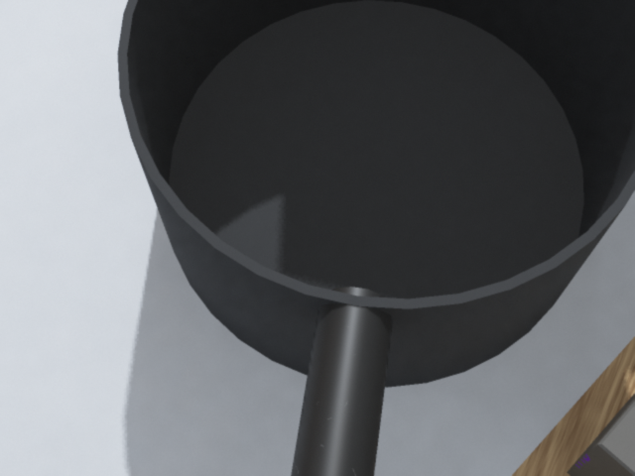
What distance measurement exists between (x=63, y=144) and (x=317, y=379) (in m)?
0.183

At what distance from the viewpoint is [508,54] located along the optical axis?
45.5cm

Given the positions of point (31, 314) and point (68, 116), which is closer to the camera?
point (31, 314)

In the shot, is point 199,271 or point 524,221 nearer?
point 199,271

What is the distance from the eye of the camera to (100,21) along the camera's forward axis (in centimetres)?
46.5

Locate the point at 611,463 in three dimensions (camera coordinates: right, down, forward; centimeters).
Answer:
(9.2, 7.1, 35.6)

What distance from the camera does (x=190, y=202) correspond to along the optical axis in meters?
0.430

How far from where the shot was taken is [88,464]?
39.6cm

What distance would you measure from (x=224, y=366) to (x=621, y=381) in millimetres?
143

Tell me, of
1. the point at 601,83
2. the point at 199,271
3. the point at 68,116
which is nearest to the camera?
the point at 199,271

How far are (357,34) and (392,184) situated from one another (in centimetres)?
6.8

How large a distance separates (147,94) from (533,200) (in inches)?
5.96

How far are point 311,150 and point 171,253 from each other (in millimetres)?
67

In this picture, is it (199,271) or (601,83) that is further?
(601,83)

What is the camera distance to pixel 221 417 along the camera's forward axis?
402 millimetres

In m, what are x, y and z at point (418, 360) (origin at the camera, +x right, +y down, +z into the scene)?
(0.033, 0.041, 0.375)

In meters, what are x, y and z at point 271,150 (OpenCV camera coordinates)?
(-0.018, -0.034, 0.438)

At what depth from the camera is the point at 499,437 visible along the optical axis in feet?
1.313

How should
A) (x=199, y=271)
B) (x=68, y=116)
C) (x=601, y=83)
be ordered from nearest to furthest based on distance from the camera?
(x=199, y=271) → (x=601, y=83) → (x=68, y=116)

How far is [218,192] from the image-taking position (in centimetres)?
43.1

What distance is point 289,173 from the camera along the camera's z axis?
43.5 centimetres

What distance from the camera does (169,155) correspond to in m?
0.431

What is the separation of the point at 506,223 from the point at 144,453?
15.8 cm
